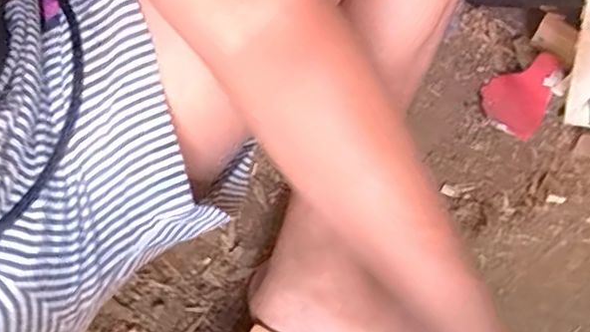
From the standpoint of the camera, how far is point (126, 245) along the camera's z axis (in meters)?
0.351

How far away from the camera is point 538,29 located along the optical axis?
621mm

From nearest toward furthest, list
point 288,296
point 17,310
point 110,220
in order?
point 17,310 → point 110,220 → point 288,296

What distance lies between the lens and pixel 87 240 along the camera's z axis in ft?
1.125

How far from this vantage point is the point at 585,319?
0.540m

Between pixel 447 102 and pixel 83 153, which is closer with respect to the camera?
pixel 83 153

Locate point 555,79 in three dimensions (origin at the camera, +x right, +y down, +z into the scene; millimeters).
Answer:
(273, -91, 602)

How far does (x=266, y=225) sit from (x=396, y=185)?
329mm

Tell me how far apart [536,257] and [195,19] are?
0.430 meters

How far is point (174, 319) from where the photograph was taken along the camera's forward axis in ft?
1.776

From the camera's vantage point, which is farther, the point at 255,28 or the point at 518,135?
the point at 518,135

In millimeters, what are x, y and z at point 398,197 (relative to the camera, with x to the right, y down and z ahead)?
(50, 15, 282)

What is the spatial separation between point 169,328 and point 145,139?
0.833 ft

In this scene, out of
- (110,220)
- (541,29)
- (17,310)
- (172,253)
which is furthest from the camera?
(541,29)

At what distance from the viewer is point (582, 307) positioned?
54.5 centimetres

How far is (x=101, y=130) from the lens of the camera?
33.9 cm

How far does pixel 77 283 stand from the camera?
344mm

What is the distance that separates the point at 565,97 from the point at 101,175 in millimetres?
470

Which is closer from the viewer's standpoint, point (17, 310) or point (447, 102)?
point (17, 310)

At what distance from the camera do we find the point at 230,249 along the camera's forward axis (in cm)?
58.0

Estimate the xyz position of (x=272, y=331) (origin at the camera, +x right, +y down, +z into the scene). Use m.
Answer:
(-0.018, 0.137, 0.490)

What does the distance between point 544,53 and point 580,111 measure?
7.1 centimetres

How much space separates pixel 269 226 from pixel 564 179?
0.306 meters
